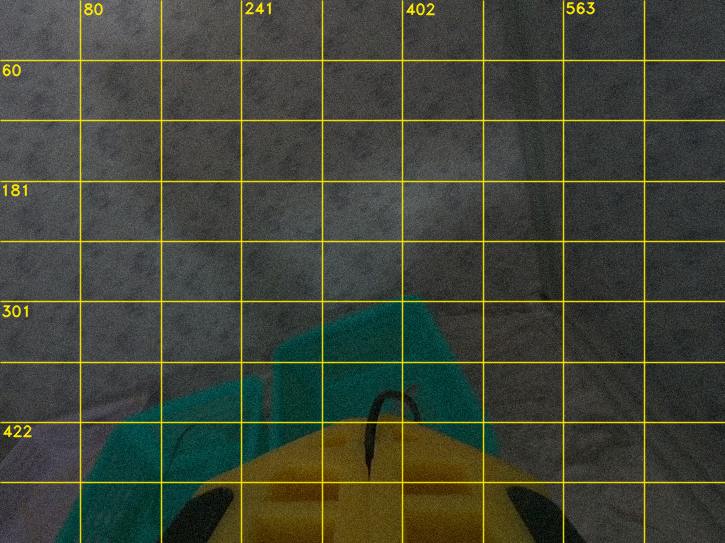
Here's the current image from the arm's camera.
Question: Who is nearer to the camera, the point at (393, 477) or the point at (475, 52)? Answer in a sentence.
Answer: The point at (393, 477) is closer.

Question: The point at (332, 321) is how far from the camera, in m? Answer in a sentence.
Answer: Its depth is about 0.824 m.

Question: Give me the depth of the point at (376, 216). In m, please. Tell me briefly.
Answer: Roughly 0.735 m from the viewpoint.

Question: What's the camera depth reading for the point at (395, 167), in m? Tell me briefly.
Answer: 0.700 m.

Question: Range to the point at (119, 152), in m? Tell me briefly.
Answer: About 0.646 m from the camera.

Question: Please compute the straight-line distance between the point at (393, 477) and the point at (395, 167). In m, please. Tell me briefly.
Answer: About 0.664 m, straight-line.

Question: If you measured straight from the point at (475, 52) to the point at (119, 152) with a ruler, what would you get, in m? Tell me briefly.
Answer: Approximately 0.538 m.

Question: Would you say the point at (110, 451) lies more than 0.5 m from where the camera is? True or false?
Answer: true

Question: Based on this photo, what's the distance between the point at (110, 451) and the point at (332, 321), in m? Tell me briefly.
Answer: Looks like 0.404 m.

